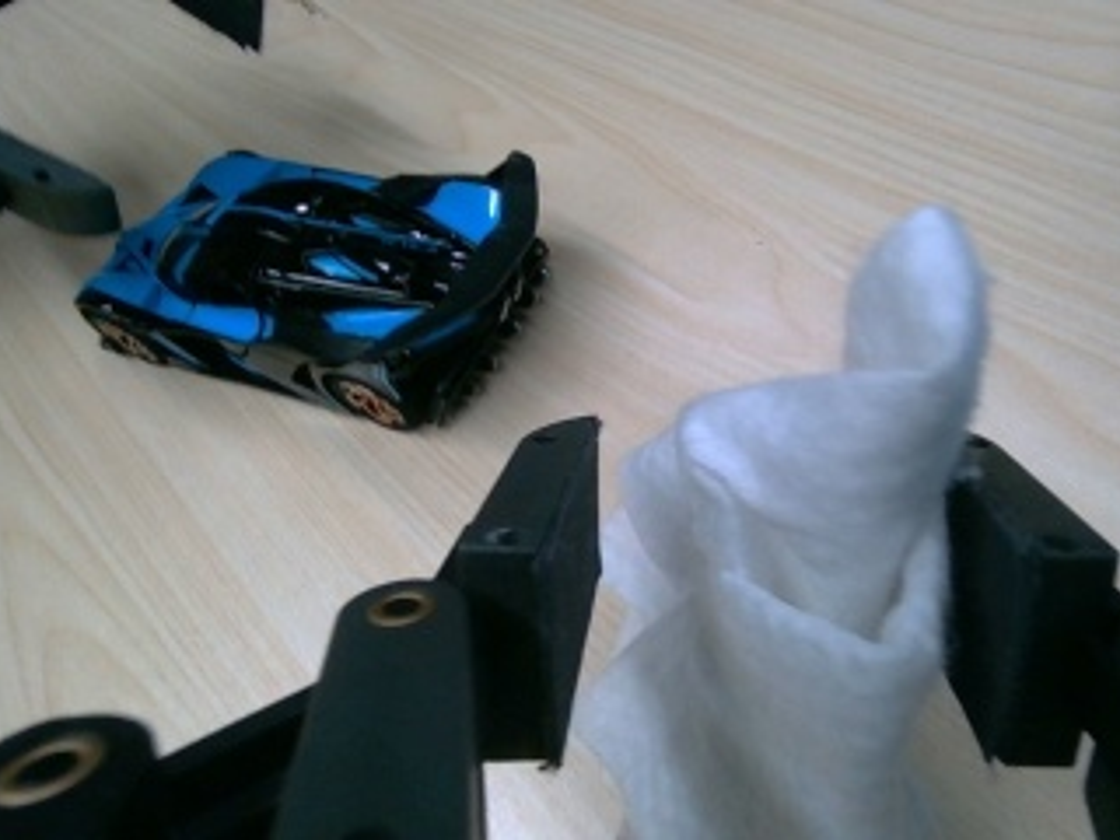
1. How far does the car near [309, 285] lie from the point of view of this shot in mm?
186 mm.
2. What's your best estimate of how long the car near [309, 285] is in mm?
126 mm.
